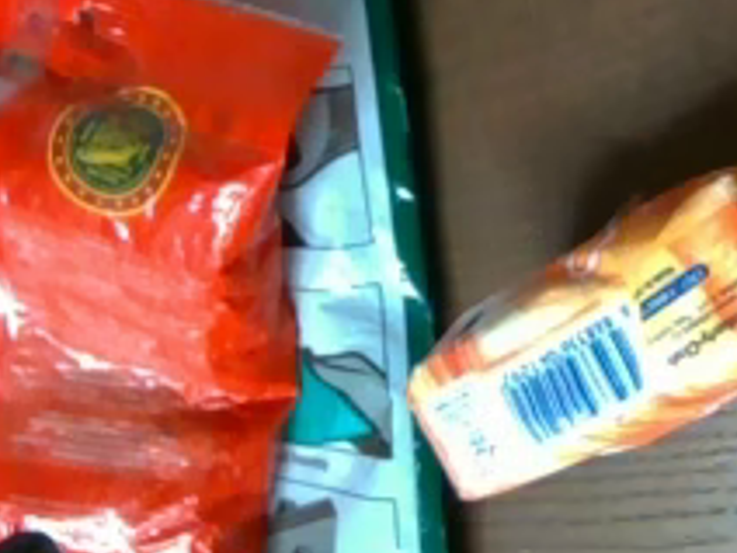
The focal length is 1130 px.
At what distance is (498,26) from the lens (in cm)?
23.2

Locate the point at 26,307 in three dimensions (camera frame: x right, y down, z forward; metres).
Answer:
(-0.067, 0.006, 0.249)

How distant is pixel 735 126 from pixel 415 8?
0.08 meters

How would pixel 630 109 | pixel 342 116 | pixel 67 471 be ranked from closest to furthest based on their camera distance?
pixel 630 109, pixel 342 116, pixel 67 471

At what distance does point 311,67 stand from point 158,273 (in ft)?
0.17

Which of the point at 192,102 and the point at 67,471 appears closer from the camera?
the point at 192,102

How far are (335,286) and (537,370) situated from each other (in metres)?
0.08

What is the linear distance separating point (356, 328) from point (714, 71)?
9.6 centimetres

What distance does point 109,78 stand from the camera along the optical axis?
23.8 cm

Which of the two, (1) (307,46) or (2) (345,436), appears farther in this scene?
(2) (345,436)

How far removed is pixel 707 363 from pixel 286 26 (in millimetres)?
111

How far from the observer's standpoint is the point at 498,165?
0.24m

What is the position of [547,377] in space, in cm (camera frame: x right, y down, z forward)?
(2.9, 1.6, 18.2)

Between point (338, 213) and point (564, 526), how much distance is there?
8.4cm

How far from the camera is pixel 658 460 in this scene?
23.0cm

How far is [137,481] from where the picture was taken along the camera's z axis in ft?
0.85

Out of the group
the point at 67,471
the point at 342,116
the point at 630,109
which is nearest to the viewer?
the point at 630,109

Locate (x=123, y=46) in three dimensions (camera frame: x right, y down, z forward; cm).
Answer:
(-4.7, -4.6, 23.8)

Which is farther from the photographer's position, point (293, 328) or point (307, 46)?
point (293, 328)

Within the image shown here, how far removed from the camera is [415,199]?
24.5cm

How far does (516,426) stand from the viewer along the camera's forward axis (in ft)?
0.61

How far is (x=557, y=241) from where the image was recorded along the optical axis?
0.23 metres

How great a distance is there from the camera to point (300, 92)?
0.728 feet
